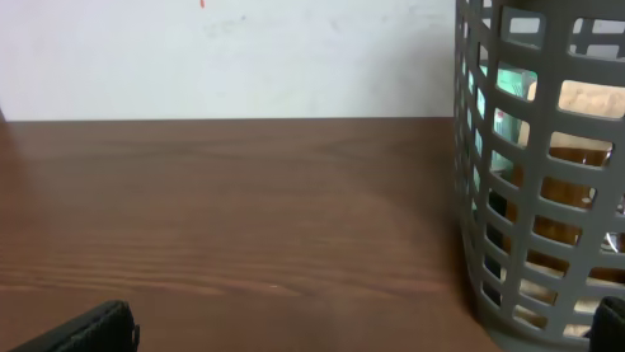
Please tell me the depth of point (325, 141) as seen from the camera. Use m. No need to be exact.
Roughly 0.56 m.
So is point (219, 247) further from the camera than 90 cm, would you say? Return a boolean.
False
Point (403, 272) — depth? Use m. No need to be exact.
Around 0.34 m.
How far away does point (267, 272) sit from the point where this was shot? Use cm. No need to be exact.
35 cm from the camera.
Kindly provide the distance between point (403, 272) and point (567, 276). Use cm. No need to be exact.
They're about 15 cm apart.
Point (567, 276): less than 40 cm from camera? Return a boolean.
True
